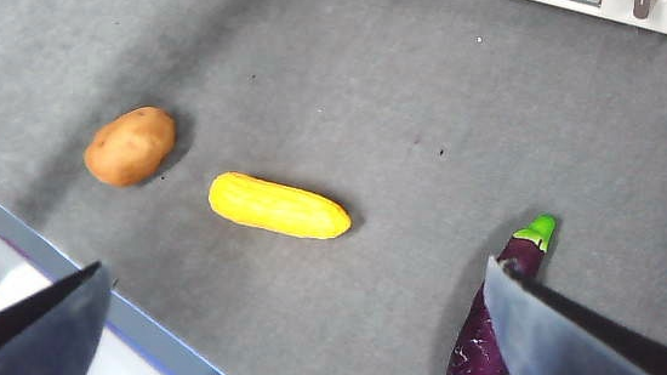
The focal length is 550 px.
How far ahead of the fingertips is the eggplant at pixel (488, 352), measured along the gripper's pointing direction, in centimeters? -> Roughly 19.9 centimeters.
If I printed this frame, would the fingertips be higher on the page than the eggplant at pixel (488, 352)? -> Yes.
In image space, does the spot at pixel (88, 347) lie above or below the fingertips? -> In the shot, the spot at pixel (88, 347) is below the fingertips.
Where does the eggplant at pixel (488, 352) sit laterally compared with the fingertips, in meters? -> 0.124 meters right to line up with the eggplant at pixel (488, 352).
